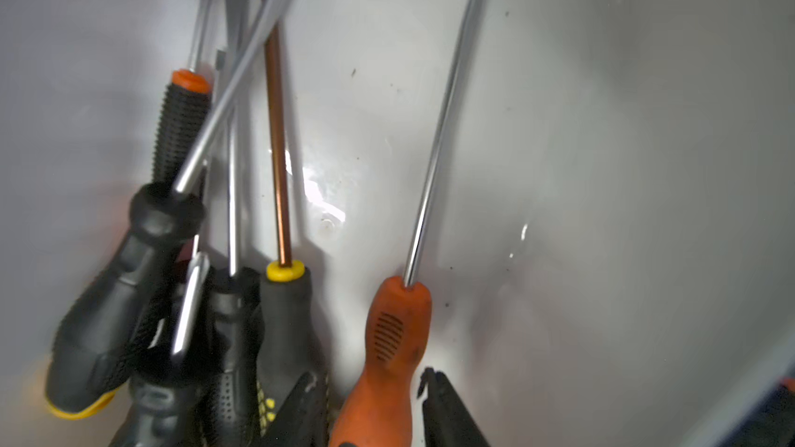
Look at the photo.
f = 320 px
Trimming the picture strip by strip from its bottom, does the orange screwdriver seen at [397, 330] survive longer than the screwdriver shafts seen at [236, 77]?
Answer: No.
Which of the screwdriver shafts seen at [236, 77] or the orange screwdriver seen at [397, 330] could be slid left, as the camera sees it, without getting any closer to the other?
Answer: The screwdriver shafts.
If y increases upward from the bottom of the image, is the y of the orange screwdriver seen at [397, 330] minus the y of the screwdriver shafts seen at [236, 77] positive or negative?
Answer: Negative.
